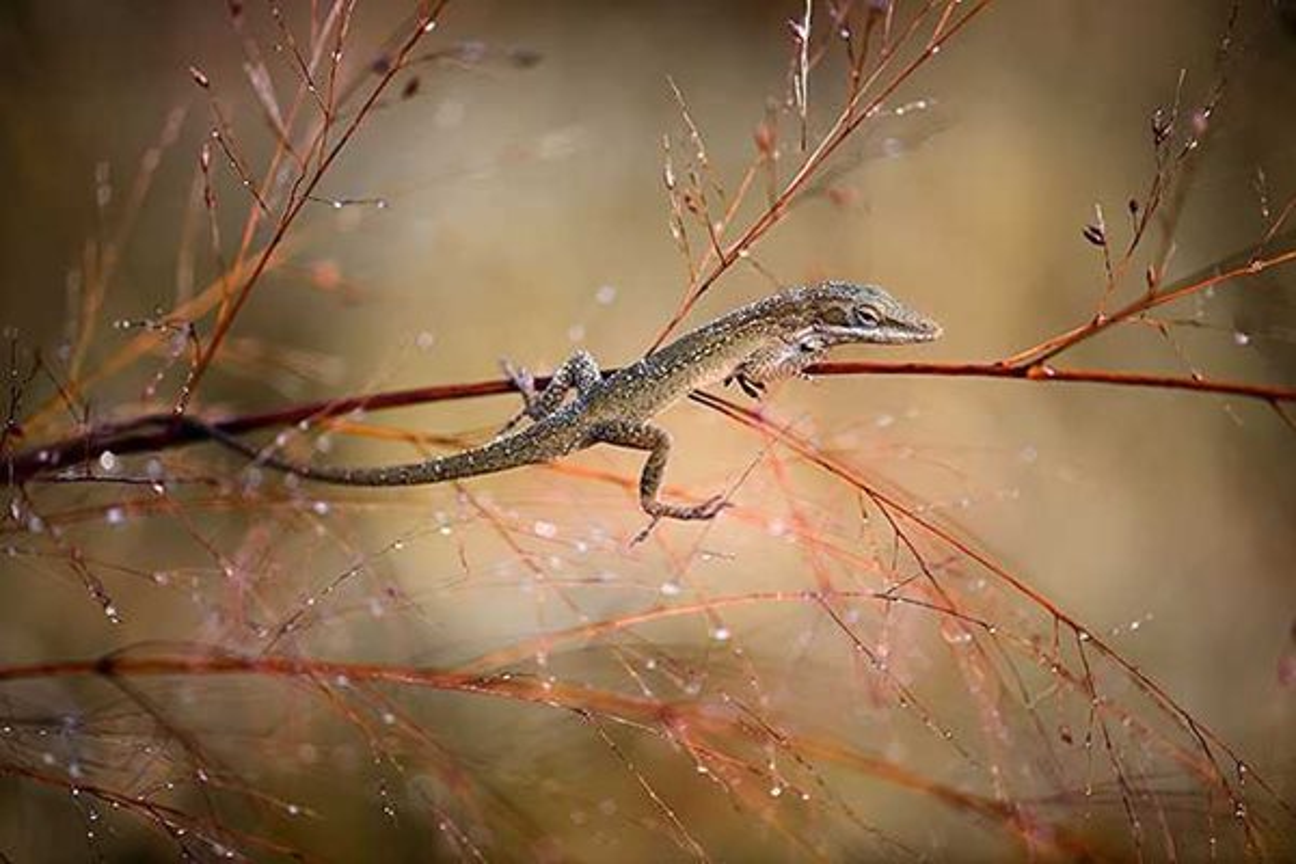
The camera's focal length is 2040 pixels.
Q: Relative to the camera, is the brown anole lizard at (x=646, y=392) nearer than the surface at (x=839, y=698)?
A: Yes.
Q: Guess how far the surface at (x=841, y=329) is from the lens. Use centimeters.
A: About 20.4 centimeters.
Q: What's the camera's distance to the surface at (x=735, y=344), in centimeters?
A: About 20.0 centimeters.
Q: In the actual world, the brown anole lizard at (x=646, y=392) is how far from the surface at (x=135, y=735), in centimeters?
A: About 6.1 centimeters.
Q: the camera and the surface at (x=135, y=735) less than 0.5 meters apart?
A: Yes.
